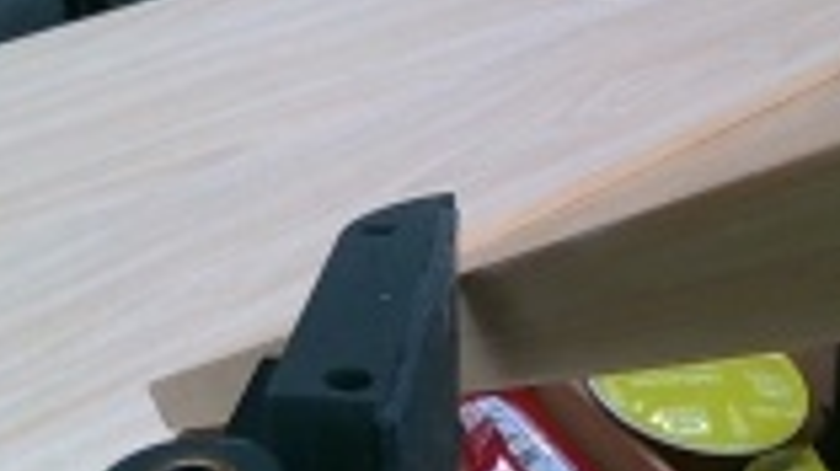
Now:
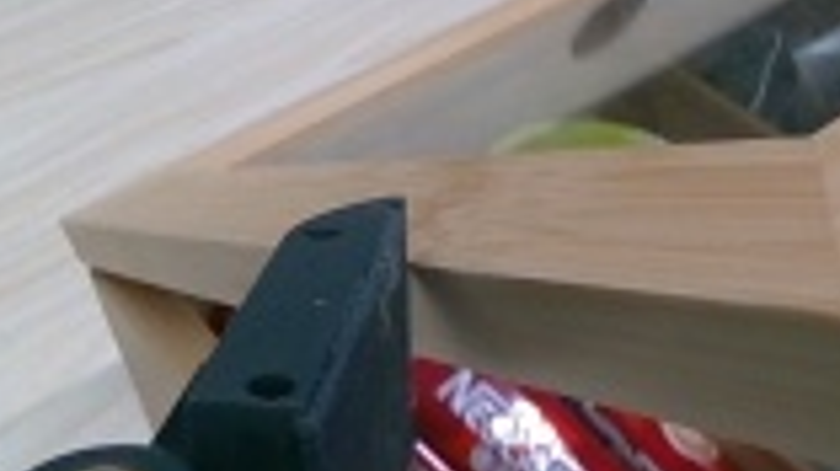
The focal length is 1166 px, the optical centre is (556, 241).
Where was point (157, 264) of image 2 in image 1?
hidden
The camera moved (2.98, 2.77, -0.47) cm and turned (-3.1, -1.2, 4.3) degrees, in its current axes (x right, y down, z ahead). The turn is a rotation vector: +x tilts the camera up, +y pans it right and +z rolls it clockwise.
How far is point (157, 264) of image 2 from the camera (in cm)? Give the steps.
In image 1: hidden, so can't triangulate
Depth by eye: about 22.0 cm
